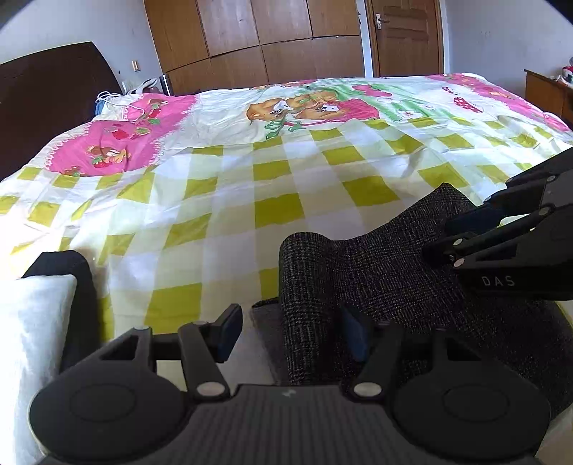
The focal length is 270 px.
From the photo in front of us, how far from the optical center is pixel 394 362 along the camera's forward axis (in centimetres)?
7.1

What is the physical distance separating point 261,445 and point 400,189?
31.5 centimetres

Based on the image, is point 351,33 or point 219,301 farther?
point 351,33

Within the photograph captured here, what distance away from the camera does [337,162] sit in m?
0.374

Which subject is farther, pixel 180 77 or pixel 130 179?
pixel 180 77

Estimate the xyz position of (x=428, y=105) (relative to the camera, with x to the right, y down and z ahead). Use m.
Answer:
(0.344, -0.352, 0.525)

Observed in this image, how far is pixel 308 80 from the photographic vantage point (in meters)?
1.029

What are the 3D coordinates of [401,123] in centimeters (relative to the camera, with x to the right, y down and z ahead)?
(22.9, -25.4, 46.9)

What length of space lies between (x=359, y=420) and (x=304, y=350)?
0.279 ft

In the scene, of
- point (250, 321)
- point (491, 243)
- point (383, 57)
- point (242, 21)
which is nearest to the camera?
point (491, 243)

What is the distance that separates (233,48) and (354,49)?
100.1 centimetres

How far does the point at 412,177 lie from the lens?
12.44 inches

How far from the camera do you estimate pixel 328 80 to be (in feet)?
3.190

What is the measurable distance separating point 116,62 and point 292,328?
73.49 inches

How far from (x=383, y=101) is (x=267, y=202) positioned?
1.567ft

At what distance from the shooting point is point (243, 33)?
1594 mm

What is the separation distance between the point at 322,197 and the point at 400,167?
131 millimetres

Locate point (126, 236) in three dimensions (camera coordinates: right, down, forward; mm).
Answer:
(-222, -16, 316)

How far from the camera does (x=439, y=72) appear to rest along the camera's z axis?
88.65 inches

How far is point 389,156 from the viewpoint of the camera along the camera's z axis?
14.42 inches

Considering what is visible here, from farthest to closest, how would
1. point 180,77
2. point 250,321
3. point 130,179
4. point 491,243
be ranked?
point 180,77, point 130,179, point 250,321, point 491,243

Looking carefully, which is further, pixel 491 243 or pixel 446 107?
pixel 446 107

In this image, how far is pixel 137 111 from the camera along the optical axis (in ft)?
2.868
